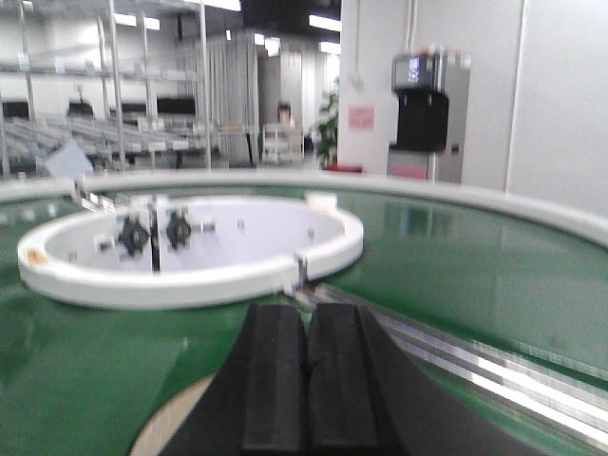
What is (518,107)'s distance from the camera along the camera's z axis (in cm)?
304.9

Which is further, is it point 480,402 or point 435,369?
point 435,369

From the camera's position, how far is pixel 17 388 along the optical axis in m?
0.461

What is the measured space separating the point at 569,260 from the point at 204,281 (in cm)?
65.0

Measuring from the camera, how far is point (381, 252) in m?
0.901

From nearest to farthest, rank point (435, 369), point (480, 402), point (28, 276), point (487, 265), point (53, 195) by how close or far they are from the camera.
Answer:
point (480, 402) → point (435, 369) → point (28, 276) → point (487, 265) → point (53, 195)

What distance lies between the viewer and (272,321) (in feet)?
0.344

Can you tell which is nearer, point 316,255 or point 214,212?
point 316,255

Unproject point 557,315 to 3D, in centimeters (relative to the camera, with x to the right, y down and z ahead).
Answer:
(33.4, 13.4, 62.2)

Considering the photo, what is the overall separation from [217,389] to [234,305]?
58.3cm

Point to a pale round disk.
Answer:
(169,427)

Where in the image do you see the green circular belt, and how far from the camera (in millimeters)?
(456, 275), 780 millimeters

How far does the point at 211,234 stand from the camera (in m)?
1.165

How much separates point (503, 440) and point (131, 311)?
624 mm

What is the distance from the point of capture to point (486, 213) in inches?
48.35

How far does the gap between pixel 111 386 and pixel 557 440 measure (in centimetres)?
40.7

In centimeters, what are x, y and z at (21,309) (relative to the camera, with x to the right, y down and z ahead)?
(-38.2, 12.9, 63.8)

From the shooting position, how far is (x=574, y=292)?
70.3 centimetres

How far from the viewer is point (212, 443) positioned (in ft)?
0.238
